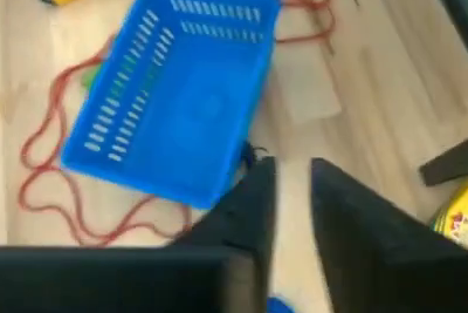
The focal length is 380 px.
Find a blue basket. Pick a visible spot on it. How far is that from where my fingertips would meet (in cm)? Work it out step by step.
Where the fingertips would meet: at (300, 172), depth: about 10.9 cm
Blue basket: at (158, 135), depth: about 30.5 cm
Forward = object depth - fingertip depth = 30.5 - 10.9 = 19.6 cm
Right of the fingertips: about -9.5 cm
Down from the fingertips: about 0.4 cm
Distance = sqrt(forward^2 + right^2 + down^2) = sqrt(19.6^2 + (-9.5)^2 + 0.4^2) = 21.8 cm
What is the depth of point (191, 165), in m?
0.295
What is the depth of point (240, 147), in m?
0.274
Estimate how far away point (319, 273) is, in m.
0.264
